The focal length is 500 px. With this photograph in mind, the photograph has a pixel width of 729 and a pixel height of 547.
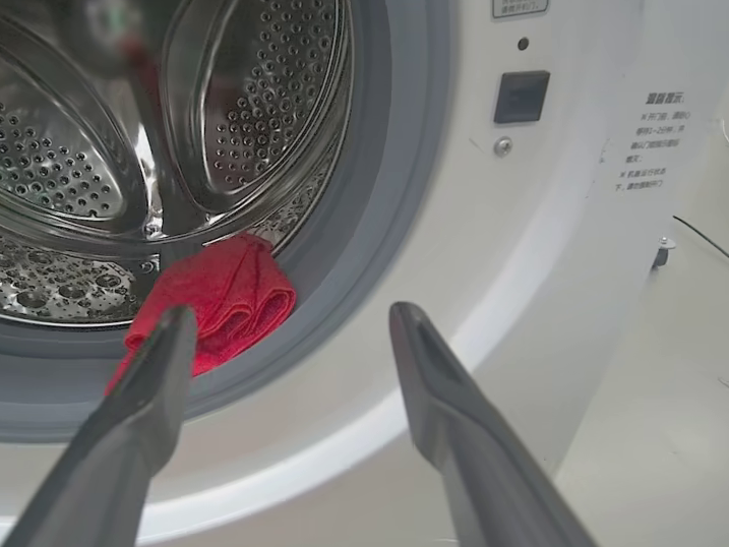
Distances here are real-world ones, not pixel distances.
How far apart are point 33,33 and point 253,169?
246 mm

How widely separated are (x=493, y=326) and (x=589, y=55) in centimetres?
13.0

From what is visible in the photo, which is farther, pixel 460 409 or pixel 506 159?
pixel 506 159

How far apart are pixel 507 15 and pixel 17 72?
436 mm

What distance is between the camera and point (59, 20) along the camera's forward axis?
391mm

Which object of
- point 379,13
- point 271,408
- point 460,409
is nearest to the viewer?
point 460,409

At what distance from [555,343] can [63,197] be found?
1.558 feet

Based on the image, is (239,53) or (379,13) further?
(239,53)

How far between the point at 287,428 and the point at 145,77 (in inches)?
14.17

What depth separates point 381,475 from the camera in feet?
1.064

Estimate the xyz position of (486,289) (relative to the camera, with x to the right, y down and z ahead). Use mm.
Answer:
(59, 8, 258)

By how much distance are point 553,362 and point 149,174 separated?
0.417 meters

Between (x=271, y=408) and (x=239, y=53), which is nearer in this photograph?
(x=271, y=408)

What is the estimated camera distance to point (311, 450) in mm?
285

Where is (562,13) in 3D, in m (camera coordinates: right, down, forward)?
(0.074, -0.098, 0.195)

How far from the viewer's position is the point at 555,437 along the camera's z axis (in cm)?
35.1

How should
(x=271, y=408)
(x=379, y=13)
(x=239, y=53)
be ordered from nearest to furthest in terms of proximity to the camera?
(x=379, y=13), (x=271, y=408), (x=239, y=53)

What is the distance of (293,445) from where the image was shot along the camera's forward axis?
0.921 ft

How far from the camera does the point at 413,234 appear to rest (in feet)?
0.771

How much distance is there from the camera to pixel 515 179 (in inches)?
9.18

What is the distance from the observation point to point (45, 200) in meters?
0.477

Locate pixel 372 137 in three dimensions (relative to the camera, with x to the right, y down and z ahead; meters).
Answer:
(0.003, -0.057, 0.210)

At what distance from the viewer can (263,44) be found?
0.474 m
